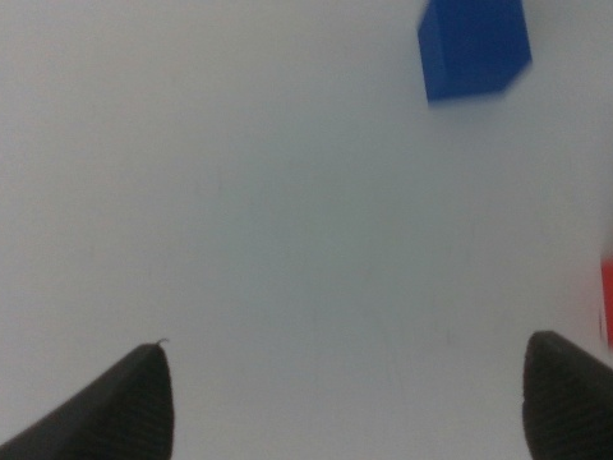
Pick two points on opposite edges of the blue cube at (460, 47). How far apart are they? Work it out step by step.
True span ≈ 6.6 cm
Endpoints: (420, 52), (528, 39)
Span in the image = √((528 − 420)² + (52 − 39)²) = 109 px
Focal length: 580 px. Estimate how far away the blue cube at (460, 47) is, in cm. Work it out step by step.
Distance from the camera = focal length × true span ÷ span in the image = 580 × 6.6 ÷ 109 = 35.1 cm
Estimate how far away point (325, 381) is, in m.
0.352
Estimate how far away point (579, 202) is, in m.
0.367
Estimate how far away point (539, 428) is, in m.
0.111
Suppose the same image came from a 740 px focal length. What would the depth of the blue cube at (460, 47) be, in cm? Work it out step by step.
Distance from the camera = focal length × true span ÷ span in the image = 740 × 6.6 ÷ 109 = 44.8 cm
